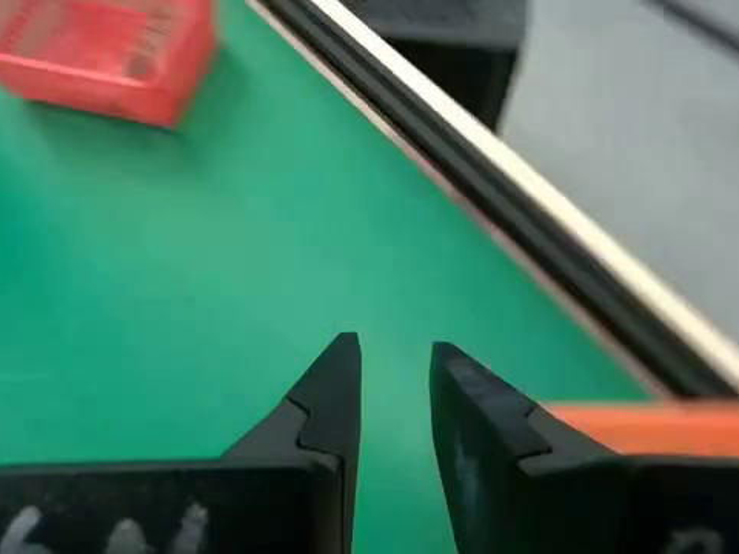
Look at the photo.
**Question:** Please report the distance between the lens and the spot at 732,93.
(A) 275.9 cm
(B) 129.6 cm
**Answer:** B

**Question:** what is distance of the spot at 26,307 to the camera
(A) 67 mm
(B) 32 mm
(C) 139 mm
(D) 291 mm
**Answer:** D

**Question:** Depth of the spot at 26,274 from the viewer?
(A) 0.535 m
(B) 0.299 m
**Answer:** B

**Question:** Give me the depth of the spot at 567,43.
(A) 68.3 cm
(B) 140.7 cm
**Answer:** B

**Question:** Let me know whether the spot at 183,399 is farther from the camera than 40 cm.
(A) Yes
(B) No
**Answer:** B

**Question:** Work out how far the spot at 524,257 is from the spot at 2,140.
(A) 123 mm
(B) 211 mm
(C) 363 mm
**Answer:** C

